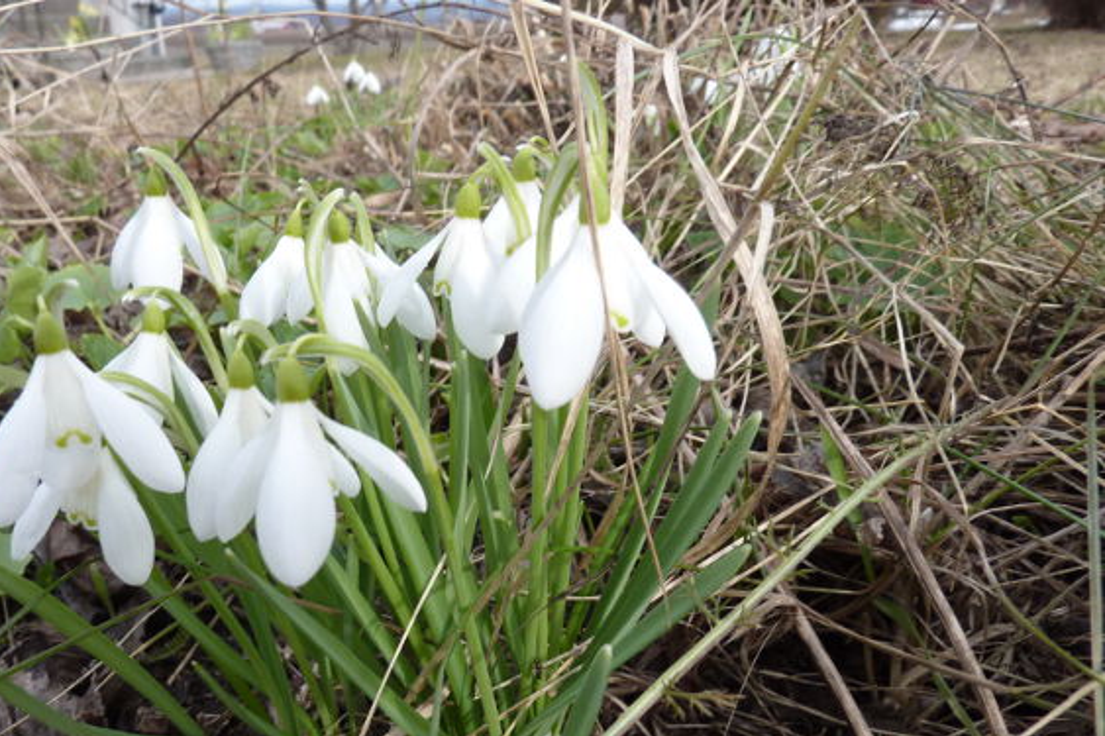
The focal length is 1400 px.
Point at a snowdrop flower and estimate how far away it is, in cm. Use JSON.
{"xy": [77, 460], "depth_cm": 20.6}
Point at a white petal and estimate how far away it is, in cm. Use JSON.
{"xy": [564, 328], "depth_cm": 19.9}
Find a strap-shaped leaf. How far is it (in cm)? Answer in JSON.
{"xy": [71, 723], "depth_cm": 24.1}
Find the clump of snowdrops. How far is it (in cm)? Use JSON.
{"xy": [373, 483], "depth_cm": 24.6}
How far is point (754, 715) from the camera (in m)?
0.303
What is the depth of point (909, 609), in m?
0.300
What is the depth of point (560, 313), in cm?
19.9
